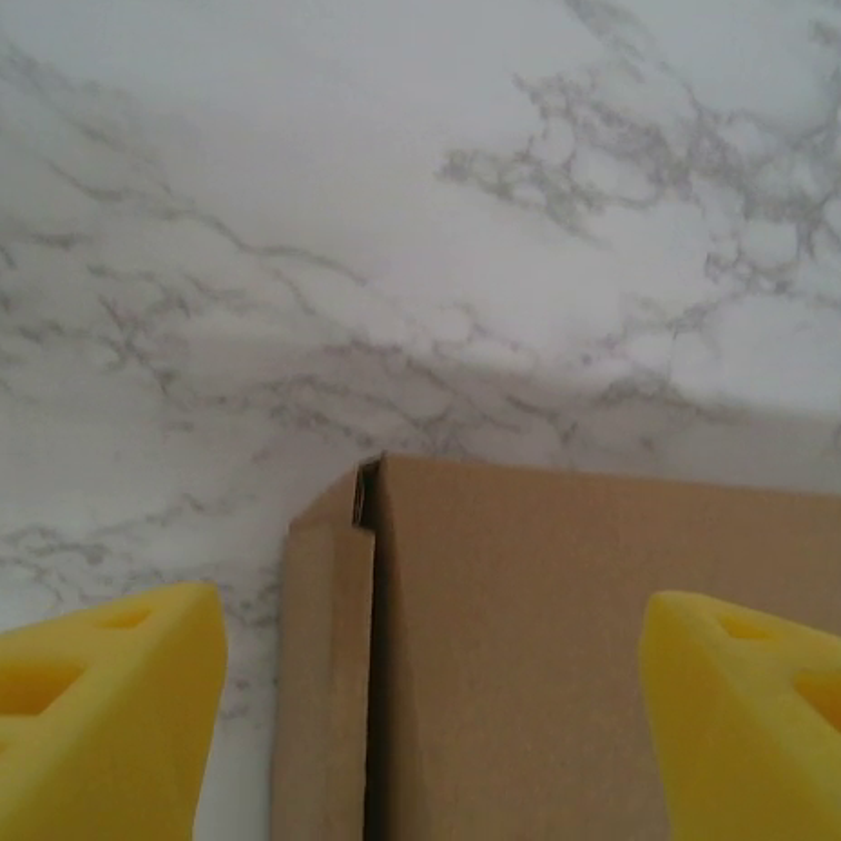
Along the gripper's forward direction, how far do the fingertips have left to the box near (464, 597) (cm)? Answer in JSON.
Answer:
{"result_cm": 4.8}
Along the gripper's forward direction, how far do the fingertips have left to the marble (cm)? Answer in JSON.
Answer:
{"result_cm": 11.7}
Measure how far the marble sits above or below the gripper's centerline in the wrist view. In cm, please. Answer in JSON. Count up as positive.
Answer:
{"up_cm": 1.8}
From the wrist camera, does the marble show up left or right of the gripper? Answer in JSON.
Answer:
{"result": "left"}
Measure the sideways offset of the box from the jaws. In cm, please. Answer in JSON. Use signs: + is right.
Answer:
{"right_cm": 0.6}
